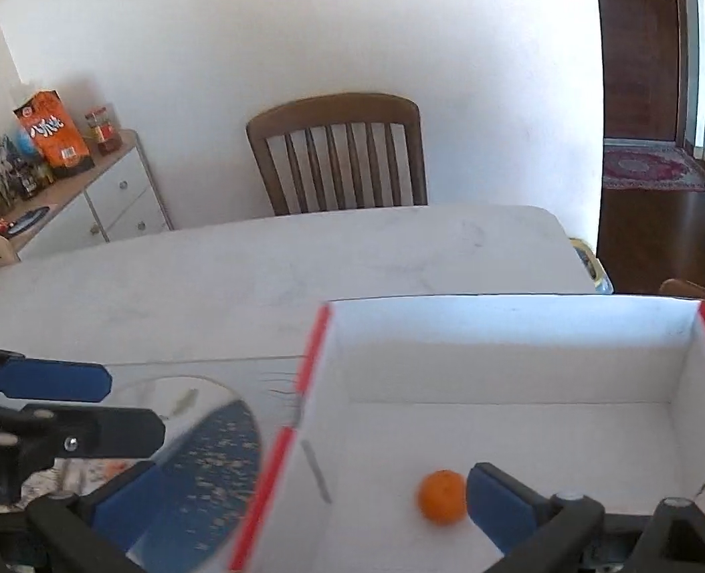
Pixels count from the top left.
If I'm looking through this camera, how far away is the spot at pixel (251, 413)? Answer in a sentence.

Relative to the camera, the spot at pixel (251, 413) sits at a depth of 42.5 centimeters.

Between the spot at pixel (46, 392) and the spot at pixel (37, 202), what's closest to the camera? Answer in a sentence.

When the spot at pixel (46, 392) and the spot at pixel (37, 202) are compared by distance to the camera, the closer is the spot at pixel (46, 392).

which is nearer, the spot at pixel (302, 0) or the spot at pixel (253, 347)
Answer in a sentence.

The nearer to the camera, of the spot at pixel (302, 0) and the spot at pixel (253, 347), is the spot at pixel (253, 347).

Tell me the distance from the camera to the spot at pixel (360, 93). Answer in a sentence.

The estimated depth of the spot at pixel (360, 93) from the camera is 115.4 centimeters.

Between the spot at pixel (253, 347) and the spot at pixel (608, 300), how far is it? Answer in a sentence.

Measured point to point, the spot at pixel (608, 300) and the spot at pixel (253, 347) are 34.0 centimeters apart.

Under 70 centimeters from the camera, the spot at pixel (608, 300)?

Yes.

